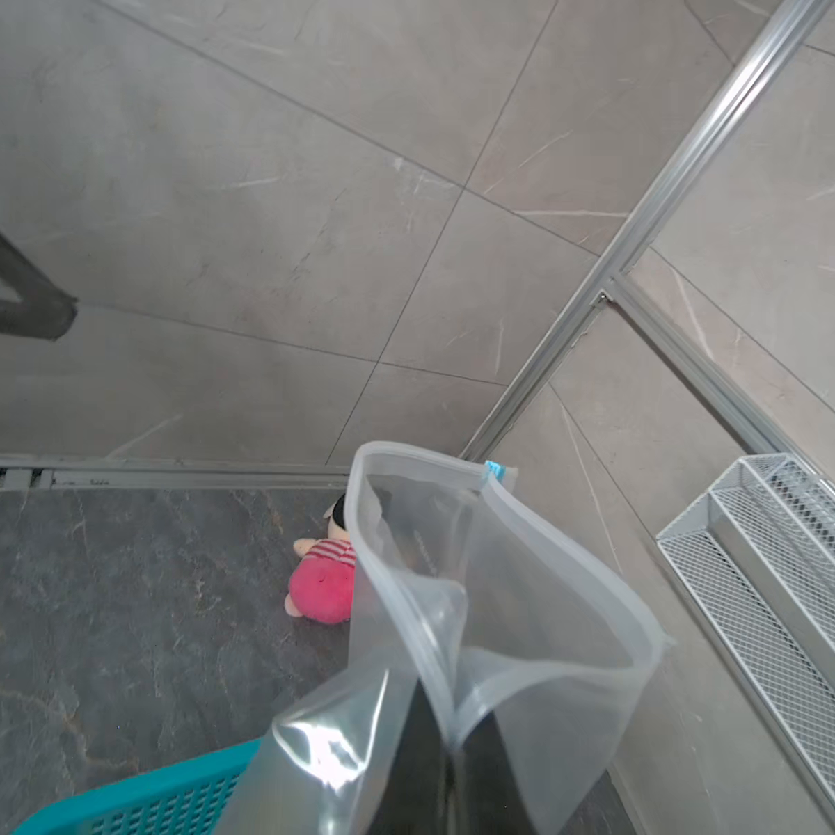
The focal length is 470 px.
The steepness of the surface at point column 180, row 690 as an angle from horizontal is 0°.
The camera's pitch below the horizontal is 35°.
